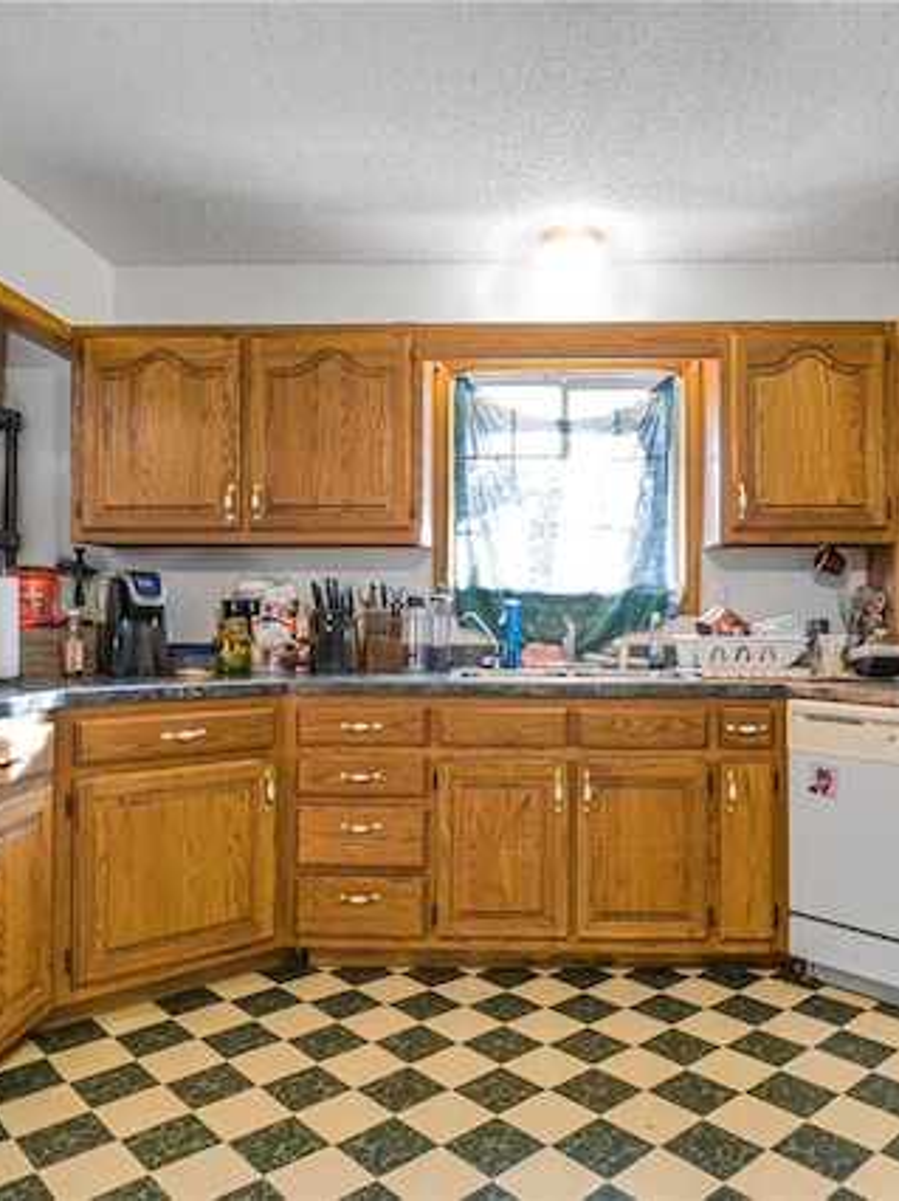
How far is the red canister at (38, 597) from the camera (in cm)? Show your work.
Opposite edges: (35, 566), (35, 627)
True size: about 20.3 cm
Size in pixels = 627 - 566 = 61 px
Focal length: about 850 px
Depth = focal length * true size / size in pixels = 850 * 20.3 / 61 = 282.9 cm
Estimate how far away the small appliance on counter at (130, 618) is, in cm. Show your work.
Opposite edges: (132, 571), (135, 677)
True size: about 35.5 cm
Size in pixels = sqrt((135 - 132)^2 + (677 - 571)^2) = 106 px
Depth = focal length * true size / size in pixels = 850 * 35.5 / 106 = 284.7 cm
